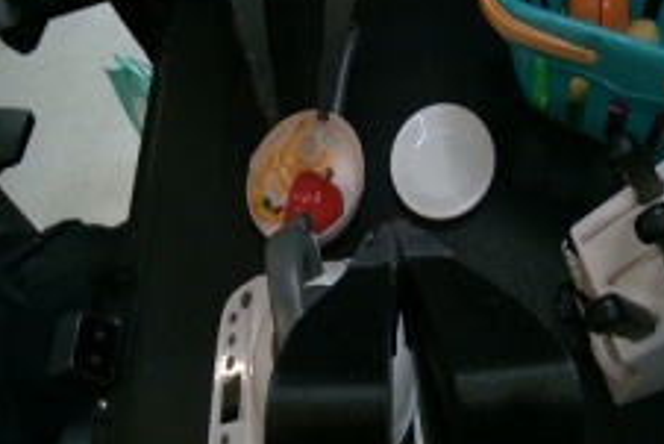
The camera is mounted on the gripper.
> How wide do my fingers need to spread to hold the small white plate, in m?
0.100
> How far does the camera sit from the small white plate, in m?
0.461
